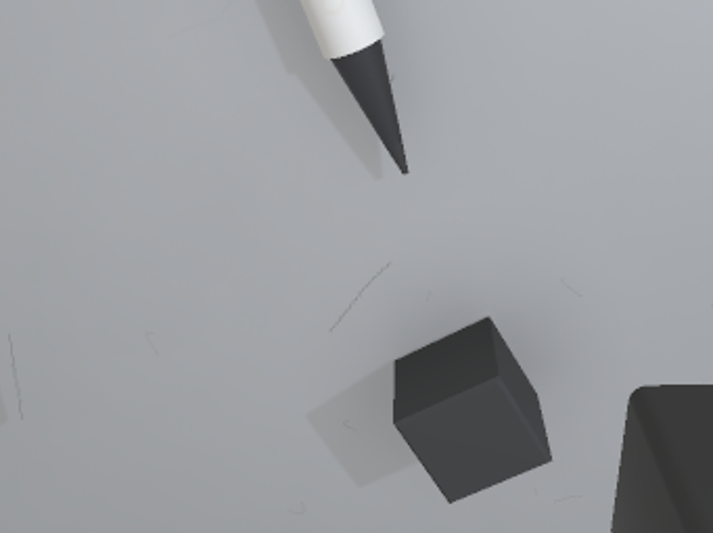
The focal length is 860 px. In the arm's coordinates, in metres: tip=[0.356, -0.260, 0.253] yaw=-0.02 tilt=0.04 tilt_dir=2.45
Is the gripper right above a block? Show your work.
Block: at (469, 410)
Spot straight below the gripper: (364, 80)
Offset right in the image ≈ 0.031 m
Offset up in the image ≈ -0.098 m
Image right, in the arm's axes = (cos(yaw), sin(yaw)) = (cos(-0.02), sin(-0.02)) = (1.000, -0.020)
Image up, in the arm's axes = (-sin(yaw), cos(yaw)) = (0.020, 1.000)
Move = offset right × image right + offset up × image up = 0.031 × (1.000, -0.020) + (-0.098) × (0.020, 1.000) = (0.029, -0.099) m
Target = tip + move = (0.356, -0.260) + (0.029, -0.099) = (0.385, -0.359) m
Distance to move = √(0.029² + (-0.099)²) = 0.103 m
Lined up (within 0.02 m)? 0.103 ≥ 0.02, so no
